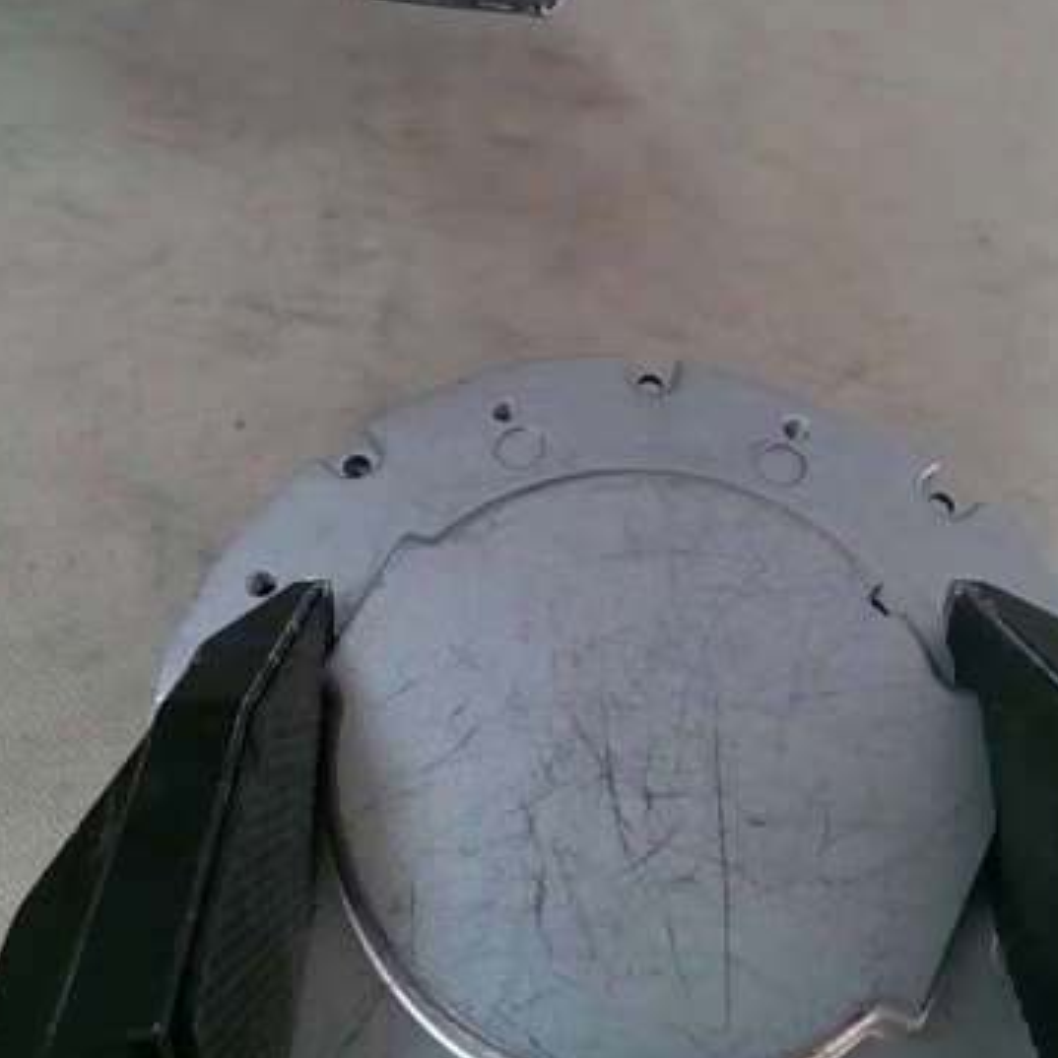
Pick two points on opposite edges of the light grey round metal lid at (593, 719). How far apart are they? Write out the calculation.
Actual size ≈ 7.0 cm
Edge pixels: (212, 573), (976, 867)
Size in pixels = √((976 - 212)² + (867 - 573)²) = 819 px
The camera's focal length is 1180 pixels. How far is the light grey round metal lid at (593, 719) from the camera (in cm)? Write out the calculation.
Depth = focal length · actual size / size in pixels = 1180 · 7.0 / 819 = 10.1 cm
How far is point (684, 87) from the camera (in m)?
0.187
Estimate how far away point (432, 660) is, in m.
0.102
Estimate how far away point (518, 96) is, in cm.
18.4
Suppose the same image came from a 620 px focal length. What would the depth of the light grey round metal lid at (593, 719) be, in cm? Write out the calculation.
Depth = focal length · actual size / size in pixels = 620 · 7.0 / 819 = 5.3 cm
